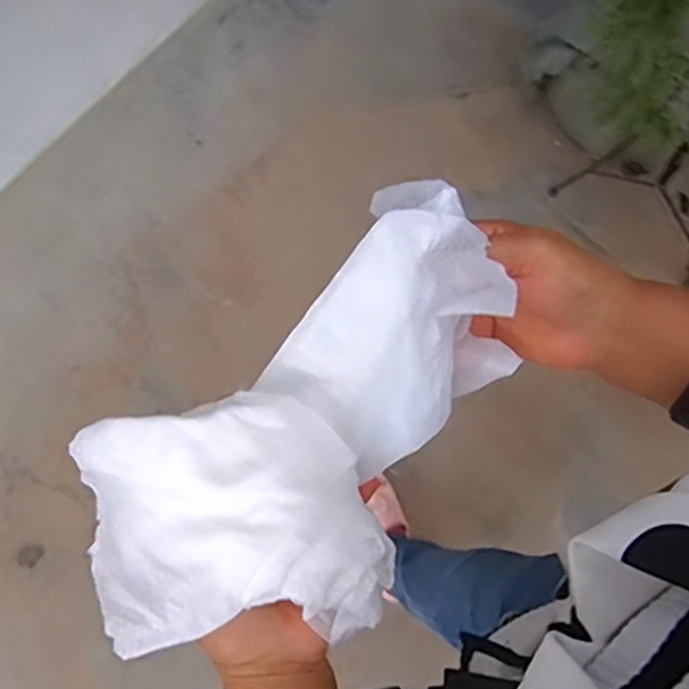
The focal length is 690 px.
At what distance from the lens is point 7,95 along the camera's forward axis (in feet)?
5.876

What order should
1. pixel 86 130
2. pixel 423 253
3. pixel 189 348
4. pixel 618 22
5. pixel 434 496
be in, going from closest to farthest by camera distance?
pixel 423 253 → pixel 618 22 → pixel 434 496 → pixel 189 348 → pixel 86 130

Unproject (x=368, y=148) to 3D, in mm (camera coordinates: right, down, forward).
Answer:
(62, -504, 1768)

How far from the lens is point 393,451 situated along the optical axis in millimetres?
395

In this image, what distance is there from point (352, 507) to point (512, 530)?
1.084m

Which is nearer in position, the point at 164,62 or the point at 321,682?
the point at 321,682

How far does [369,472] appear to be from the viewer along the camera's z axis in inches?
15.83

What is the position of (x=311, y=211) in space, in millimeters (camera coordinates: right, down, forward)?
(-84, -335, 1733)

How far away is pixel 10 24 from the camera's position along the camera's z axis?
1880 millimetres

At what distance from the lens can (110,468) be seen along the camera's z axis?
0.356 metres

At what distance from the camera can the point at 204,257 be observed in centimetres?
160.2

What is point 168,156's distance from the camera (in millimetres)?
1704

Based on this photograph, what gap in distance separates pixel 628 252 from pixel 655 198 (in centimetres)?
14.4

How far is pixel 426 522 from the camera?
135.6cm

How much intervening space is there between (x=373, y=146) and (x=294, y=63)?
0.302 metres

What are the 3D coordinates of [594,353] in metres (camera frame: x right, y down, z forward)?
(0.140, 0.005, 0.384)

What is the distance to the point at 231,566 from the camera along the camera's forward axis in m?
0.341

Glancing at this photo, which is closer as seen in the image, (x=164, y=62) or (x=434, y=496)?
(x=434, y=496)

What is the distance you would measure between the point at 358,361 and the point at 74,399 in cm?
123.3

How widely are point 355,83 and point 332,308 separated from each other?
152.5 centimetres

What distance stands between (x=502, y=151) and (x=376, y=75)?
0.376 m

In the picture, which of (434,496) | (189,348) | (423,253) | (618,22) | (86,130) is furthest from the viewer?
(86,130)

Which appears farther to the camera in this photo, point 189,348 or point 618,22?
point 189,348
